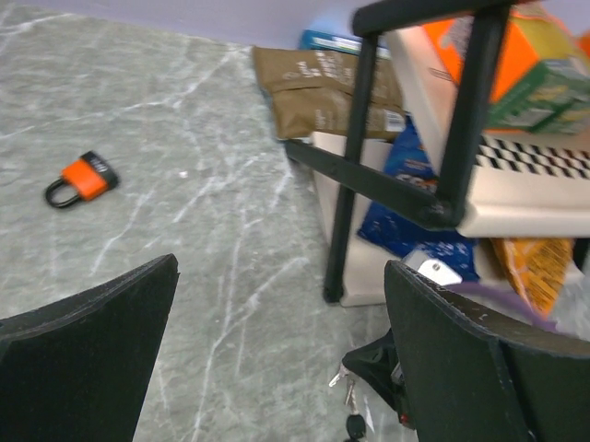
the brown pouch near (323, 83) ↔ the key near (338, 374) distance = 0.423 m.
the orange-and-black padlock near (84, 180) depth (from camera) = 0.387 m.
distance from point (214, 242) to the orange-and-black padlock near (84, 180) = 0.155 m.
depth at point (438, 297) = 0.100 m.
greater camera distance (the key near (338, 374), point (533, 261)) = Point (533, 261).
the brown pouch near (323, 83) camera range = 0.567 m.
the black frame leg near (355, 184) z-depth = 0.350 m.
